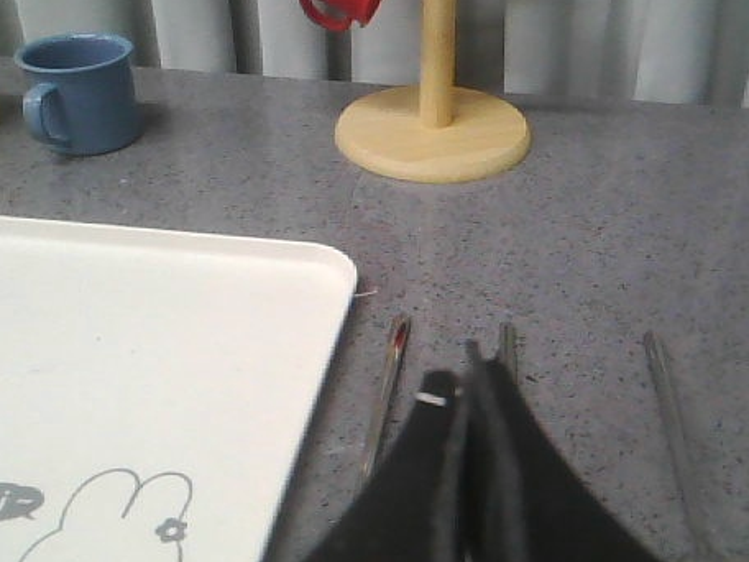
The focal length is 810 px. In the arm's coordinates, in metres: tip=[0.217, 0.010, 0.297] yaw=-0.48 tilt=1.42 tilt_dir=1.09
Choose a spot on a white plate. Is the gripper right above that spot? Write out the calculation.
White plate: pixel (128, 375)
Where the gripper would land: below the image
Gap right in the image ≈ -0.164 m
Gap up in the image ≈ 0.210 m
Image right, in the arm's axes = (cos(yaw), sin(yaw)) = (cos(-0.48), sin(-0.48)) = (0.887, -0.462)
Image up, in the arm's axes = (-sin(yaw), cos(yaw)) = (0.462, 0.887)
Move = gap right × image right + gap up × image up = -0.164 × (0.887, -0.462) + 0.210 × (0.462, 0.887) = (-0.048, 0.262) m
Goal = tip + move = (0.217, 0.010) + (-0.048, 0.262) = (0.169, 0.272) m
Distance to move = √((-0.048)² + 0.262²) = 0.266 m
Lined up (within 0.02 m)? 0.266 ≥ 0.02, so no
